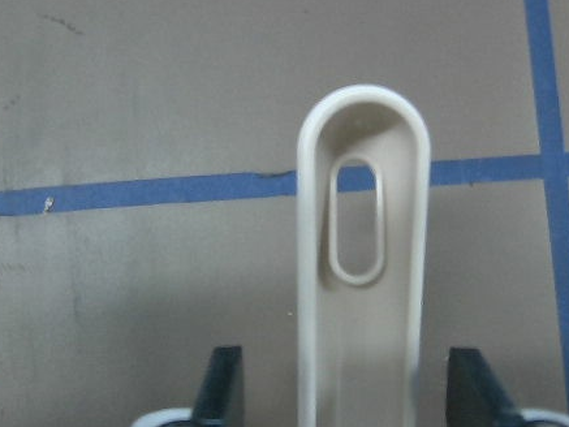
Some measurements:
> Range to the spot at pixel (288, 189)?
0.234 m
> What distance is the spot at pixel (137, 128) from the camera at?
0.239 m
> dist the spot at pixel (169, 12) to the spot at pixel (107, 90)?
0.040 m
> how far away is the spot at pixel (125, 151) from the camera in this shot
0.237 m
